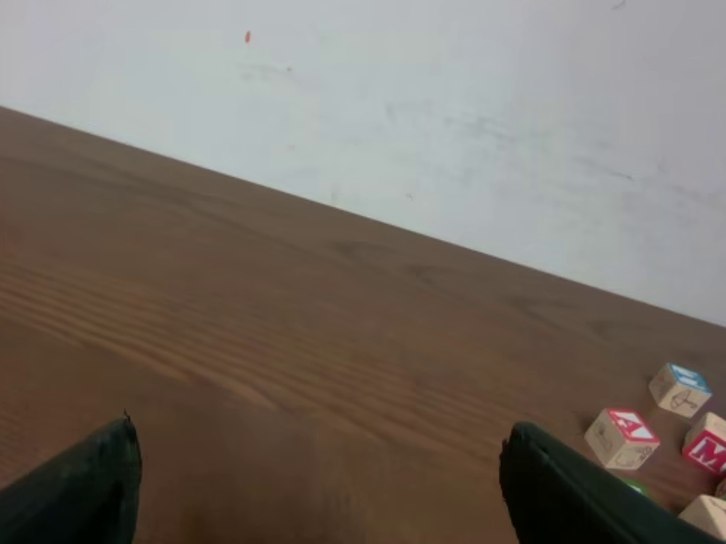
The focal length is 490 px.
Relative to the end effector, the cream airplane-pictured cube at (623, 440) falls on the right.
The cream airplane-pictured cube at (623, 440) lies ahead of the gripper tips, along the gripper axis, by 18 centimeters.
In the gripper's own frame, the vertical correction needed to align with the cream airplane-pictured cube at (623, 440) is 18 centimeters down.
